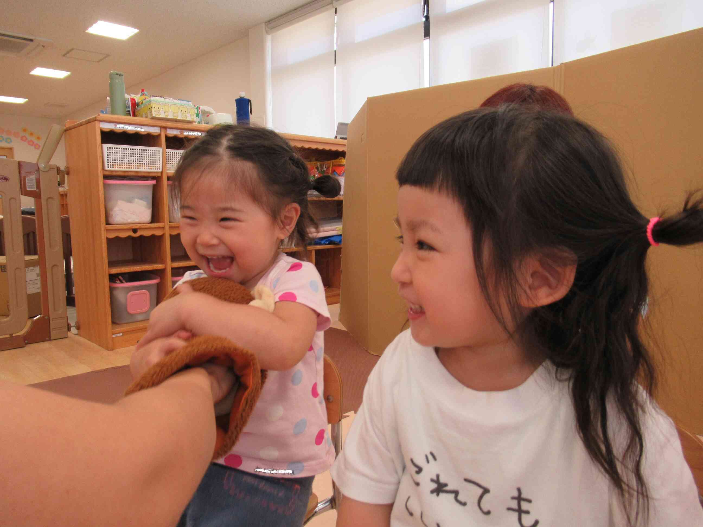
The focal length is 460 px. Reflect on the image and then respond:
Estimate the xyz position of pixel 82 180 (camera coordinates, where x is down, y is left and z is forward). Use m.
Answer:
(-0.43, 1.39, 2.36)

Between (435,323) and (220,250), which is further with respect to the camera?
(220,250)

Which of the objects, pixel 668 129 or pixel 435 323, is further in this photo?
pixel 668 129

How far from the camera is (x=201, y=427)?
0.93ft

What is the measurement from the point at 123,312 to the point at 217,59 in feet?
12.6

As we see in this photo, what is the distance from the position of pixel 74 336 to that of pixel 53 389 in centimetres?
80

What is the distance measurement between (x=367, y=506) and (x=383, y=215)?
5.24 feet

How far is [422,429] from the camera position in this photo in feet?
1.69

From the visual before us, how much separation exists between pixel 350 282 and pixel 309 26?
3.19m

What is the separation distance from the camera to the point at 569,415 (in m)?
0.47

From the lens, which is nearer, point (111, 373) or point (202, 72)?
point (111, 373)

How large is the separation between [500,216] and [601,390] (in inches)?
8.1

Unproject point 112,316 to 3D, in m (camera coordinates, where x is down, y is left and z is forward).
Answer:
(0.29, 1.28, 2.45)

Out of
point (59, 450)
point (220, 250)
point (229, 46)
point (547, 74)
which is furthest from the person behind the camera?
point (229, 46)

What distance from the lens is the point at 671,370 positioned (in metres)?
1.34

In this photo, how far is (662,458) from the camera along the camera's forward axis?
1.39 ft

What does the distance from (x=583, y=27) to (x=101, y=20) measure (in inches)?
167

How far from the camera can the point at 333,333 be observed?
2553 mm

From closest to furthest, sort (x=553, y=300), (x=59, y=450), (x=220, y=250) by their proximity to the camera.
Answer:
(x=59, y=450) < (x=553, y=300) < (x=220, y=250)

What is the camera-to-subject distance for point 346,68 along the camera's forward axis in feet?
13.9

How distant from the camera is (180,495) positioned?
255 millimetres

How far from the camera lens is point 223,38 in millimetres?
4965

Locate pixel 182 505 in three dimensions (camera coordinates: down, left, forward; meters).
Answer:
(0.14, 0.10, 0.26)
